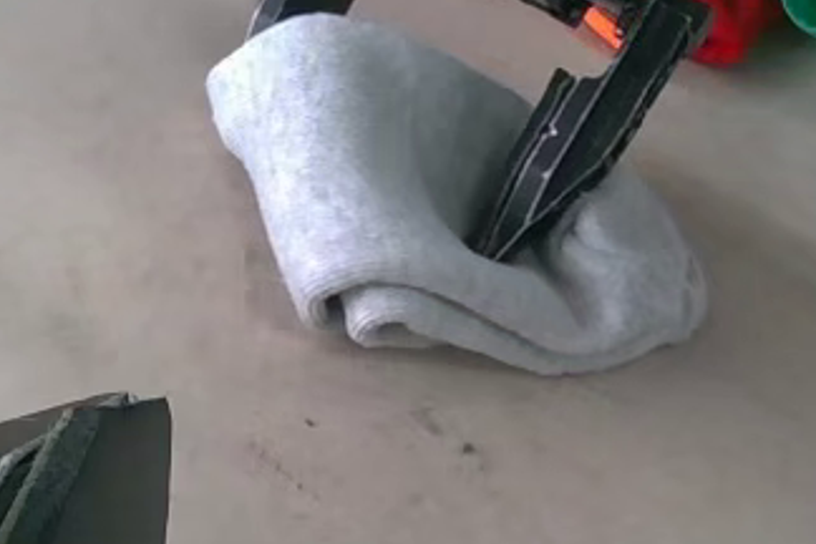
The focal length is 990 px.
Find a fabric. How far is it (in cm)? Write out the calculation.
Location: (368, 142)
Edge pixels: (211, 107), (678, 340)
Span in pixels = √((678 - 211)² + (340 - 107)²) = 522 px
Physical span ≈ 12.2 cm
Distance from the camera = focal length · physical span / span in pixels = 990 · 12.2 / 522 = 23.1 cm
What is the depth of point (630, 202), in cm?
23.0
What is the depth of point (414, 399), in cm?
20.3
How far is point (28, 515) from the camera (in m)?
0.069
